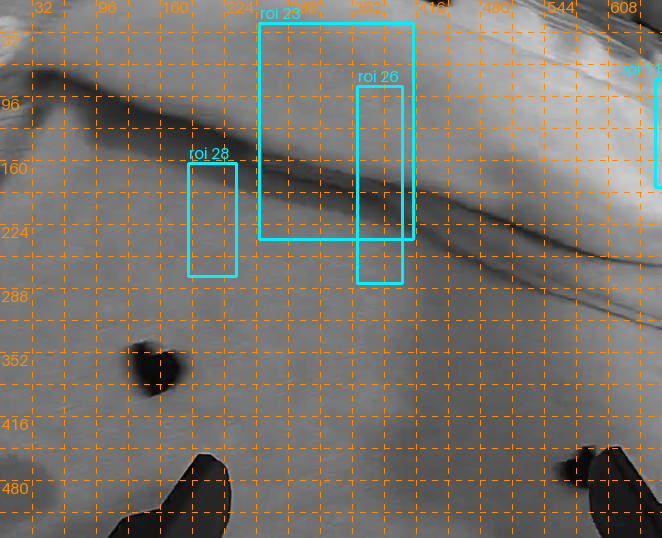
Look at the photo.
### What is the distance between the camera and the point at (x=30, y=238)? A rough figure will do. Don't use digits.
seventeen centimetres

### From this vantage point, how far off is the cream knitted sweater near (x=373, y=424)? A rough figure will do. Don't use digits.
seventeen centimetres

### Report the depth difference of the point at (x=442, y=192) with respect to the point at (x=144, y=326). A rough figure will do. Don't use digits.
five centimetres

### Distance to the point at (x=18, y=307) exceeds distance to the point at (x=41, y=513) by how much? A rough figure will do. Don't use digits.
three centimetres

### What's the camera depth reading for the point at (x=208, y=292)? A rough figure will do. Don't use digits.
eighteen centimetres

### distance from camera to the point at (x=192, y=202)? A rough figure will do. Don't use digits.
nineteen centimetres

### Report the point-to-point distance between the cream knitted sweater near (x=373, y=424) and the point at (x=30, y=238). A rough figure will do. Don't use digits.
thirteen centimetres

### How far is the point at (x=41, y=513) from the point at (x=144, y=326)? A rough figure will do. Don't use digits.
seven centimetres

